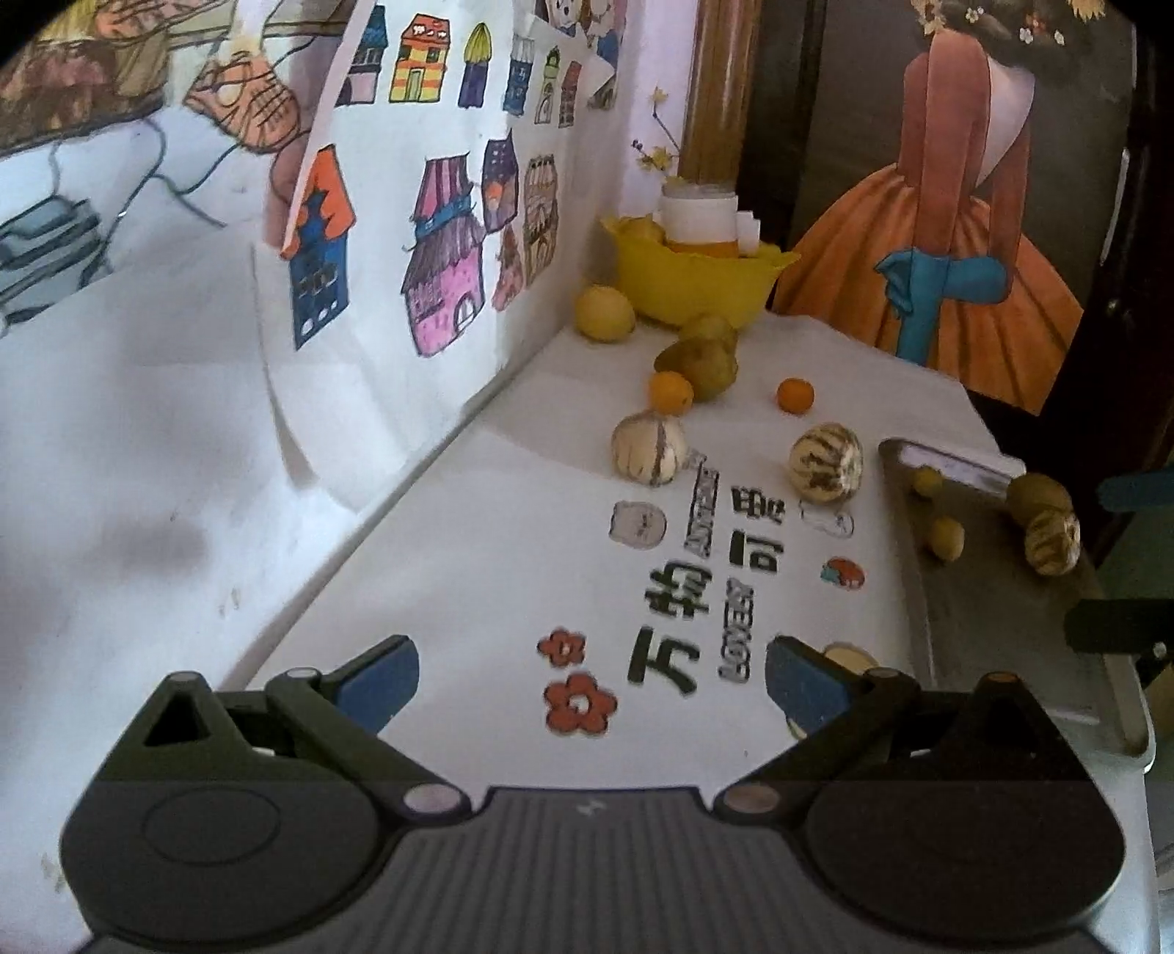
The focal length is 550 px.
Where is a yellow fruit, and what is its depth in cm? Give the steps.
Position in the image: (605, 316)
Endpoints: (575, 314), (635, 314)
Size in pixels = 635 - 575 = 60 px
Actual size ~ 5.7 cm
Distance = focal length * actual size / size in pixels = 550 * 5.7 / 60 = 52.2 cm
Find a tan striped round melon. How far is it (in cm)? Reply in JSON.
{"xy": [825, 461], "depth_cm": 32.0}
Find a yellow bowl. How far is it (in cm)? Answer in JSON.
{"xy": [670, 286], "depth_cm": 51.0}
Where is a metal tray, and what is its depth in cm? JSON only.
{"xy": [984, 614], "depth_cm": 27.8}
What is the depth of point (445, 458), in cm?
33.9
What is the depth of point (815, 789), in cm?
5.8
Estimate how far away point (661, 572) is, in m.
0.29
